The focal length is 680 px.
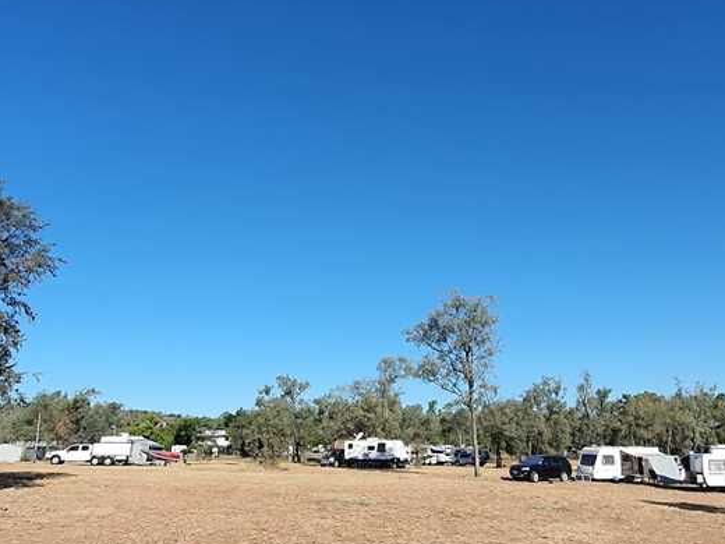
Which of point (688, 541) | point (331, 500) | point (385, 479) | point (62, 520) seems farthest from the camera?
point (385, 479)

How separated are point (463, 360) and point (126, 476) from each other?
90.4 feet

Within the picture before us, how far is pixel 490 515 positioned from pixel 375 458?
153 feet

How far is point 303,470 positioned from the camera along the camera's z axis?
61.4m

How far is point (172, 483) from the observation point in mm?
40226

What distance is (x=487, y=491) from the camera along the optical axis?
3466cm

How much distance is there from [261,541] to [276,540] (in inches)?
16.8

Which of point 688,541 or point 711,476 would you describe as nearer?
point 688,541

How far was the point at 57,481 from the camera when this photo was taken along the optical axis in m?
39.1

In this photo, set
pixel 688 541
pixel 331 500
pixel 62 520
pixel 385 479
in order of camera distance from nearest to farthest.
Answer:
1. pixel 688 541
2. pixel 62 520
3. pixel 331 500
4. pixel 385 479

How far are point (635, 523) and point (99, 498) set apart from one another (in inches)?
828

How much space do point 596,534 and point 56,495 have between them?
22.4m

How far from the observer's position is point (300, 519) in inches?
844

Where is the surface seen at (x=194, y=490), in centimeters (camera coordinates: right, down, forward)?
(-827, 1089, 3417)

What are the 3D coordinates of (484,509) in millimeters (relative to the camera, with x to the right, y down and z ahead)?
(4576, 8850, 24906)

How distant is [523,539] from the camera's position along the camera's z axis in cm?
1750

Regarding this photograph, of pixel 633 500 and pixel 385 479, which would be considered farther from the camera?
pixel 385 479

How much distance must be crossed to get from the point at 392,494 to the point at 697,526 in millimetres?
15133

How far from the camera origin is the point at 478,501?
93.5 feet

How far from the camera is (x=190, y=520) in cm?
2085

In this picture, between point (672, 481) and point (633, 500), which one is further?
point (672, 481)

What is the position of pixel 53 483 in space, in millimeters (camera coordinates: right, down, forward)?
(-16682, 11519, 37764)

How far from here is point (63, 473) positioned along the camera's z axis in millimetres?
48989
